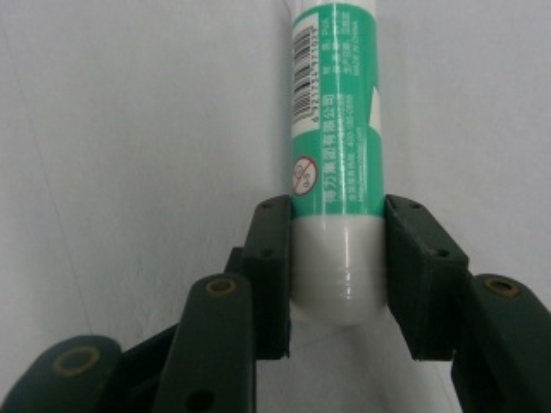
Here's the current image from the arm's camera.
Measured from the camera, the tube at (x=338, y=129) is 79 mm away.
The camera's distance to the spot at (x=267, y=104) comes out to 121 mm.
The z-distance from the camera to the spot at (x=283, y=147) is 119 mm.
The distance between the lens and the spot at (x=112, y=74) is 126 mm.
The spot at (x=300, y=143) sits 82 mm from the camera.
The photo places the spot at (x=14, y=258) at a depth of 121 mm.
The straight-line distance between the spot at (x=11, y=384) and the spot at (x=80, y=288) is 34 mm.
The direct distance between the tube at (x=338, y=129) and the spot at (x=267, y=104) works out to 48 mm.
